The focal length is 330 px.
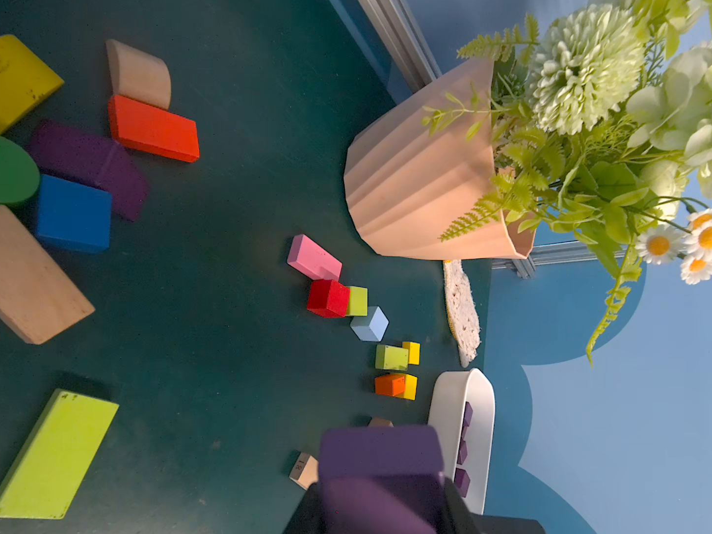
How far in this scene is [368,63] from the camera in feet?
1.501

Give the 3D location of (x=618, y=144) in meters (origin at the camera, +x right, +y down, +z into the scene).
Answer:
(0.190, -0.082, 0.234)

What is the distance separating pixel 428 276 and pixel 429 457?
1.614 feet

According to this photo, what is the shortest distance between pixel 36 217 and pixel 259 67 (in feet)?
0.711

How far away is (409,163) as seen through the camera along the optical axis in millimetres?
324

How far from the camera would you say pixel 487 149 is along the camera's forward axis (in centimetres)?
26.6

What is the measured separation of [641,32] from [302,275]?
0.299 meters

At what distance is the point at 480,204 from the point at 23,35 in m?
0.288

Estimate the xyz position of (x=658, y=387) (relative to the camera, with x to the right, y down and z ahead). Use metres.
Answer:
(0.590, 0.219, 0.582)

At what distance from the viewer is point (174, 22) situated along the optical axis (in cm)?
27.2

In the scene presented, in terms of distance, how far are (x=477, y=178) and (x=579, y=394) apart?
0.614m

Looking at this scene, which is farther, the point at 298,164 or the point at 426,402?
the point at 426,402

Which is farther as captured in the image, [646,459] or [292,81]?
[646,459]

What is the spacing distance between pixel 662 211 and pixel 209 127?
341 mm

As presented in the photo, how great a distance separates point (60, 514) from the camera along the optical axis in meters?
0.180

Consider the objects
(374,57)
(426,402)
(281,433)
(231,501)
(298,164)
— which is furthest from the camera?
(426,402)

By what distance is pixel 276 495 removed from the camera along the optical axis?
0.296 meters

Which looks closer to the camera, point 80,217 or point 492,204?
point 80,217

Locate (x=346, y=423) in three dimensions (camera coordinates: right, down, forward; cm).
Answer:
(-1.1, 17.3, 37.4)

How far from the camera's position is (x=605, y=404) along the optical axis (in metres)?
0.617

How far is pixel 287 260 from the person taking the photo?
326mm

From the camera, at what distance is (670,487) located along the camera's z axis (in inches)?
20.51

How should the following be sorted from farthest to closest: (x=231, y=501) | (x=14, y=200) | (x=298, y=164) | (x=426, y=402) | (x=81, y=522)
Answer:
(x=426, y=402)
(x=298, y=164)
(x=231, y=501)
(x=81, y=522)
(x=14, y=200)
